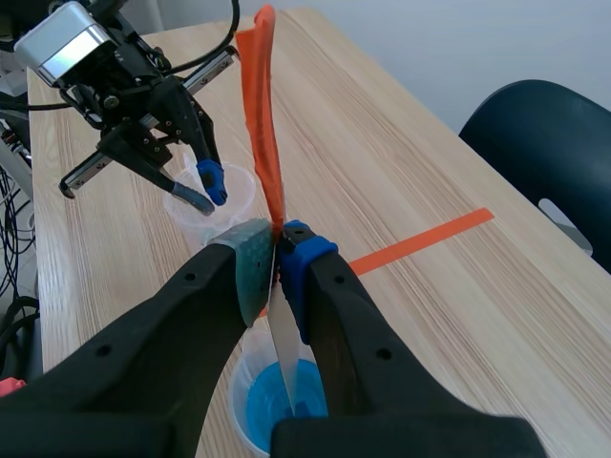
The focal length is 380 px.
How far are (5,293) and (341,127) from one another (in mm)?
1148

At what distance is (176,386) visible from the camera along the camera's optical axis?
7.5cm

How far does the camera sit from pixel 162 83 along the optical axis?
0.849 feet

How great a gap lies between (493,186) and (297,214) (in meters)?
0.274

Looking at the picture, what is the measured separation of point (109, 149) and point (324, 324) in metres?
0.231

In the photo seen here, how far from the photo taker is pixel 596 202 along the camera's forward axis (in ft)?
1.585

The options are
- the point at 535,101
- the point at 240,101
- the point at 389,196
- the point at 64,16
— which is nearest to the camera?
the point at 64,16

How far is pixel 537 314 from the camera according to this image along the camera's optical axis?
0.401m

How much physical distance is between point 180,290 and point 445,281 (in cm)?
39.2

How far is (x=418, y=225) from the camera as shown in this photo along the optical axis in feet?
1.553

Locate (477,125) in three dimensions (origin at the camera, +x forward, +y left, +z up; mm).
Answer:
(611, -274, 167)

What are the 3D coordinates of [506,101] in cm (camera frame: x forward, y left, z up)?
(57.3, -30.2, 19.4)

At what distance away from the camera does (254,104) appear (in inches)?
4.07

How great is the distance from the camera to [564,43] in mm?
803

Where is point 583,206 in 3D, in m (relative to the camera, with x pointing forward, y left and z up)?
(0.496, -0.366, 0.028)

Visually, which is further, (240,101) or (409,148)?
(240,101)

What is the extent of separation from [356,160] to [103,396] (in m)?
0.511

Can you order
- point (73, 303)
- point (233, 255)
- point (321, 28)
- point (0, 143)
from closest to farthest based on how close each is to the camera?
point (233, 255)
point (73, 303)
point (321, 28)
point (0, 143)

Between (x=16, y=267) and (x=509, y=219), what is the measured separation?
134.6 centimetres

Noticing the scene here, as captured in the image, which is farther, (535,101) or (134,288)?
(535,101)

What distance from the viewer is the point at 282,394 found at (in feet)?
1.025

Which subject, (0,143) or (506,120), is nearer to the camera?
(506,120)

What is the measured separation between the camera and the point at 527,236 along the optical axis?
18.22 inches
